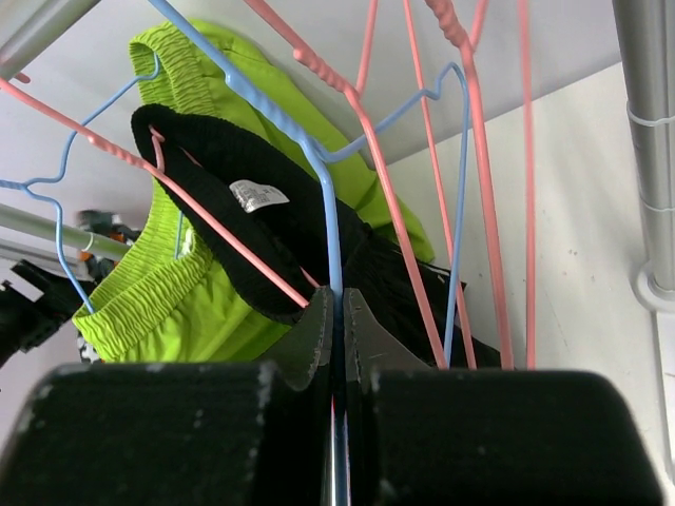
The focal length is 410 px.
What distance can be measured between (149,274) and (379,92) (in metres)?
0.37

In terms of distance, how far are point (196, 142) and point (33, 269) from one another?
40.7 cm

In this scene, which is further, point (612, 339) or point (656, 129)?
point (612, 339)

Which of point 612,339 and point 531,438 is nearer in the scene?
point 531,438

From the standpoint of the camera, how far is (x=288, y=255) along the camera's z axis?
0.32m

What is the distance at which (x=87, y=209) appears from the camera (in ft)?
2.35

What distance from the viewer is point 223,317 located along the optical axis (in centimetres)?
44.3

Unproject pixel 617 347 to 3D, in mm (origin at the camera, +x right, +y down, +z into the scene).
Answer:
(307, 101, 435)

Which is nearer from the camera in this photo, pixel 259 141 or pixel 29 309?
pixel 259 141

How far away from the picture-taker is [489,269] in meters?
0.54

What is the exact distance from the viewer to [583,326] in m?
0.46

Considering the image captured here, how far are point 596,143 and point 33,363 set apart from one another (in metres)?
1.09

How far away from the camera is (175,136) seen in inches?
14.53

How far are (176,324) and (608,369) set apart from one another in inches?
18.01

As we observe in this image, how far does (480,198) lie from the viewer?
0.57 metres

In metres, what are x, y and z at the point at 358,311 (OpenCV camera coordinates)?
(0.006, 0.017, 0.127)

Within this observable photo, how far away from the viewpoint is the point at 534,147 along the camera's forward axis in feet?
1.82
